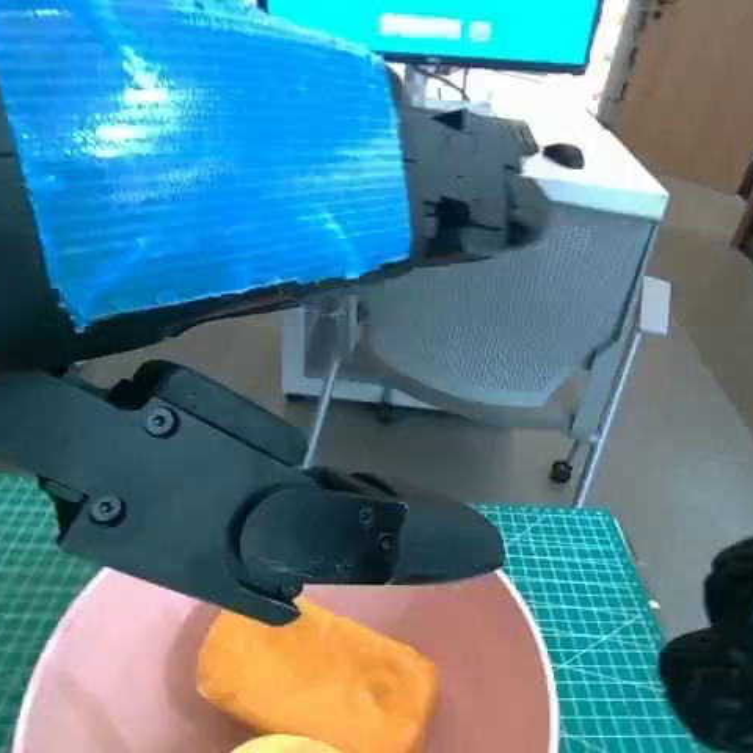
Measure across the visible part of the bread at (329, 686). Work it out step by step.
Actual span: about 10.9 cm
Edges: (208, 633), (426, 729)
Span in the image = sqrt((426 - 208)^2 + (729 - 633)^2) = 238 px
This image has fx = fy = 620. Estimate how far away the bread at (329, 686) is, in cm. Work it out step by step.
Distance from the camera = focal length * actual span / span in the image = 620 * 10.9 / 238 = 28.4 cm
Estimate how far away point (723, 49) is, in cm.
343.2
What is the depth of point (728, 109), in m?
3.549
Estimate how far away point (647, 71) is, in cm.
372.6
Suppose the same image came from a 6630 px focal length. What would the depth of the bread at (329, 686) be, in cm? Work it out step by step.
Distance from the camera = focal length * actual span / span in the image = 6630 * 10.9 / 238 = 303.6 cm
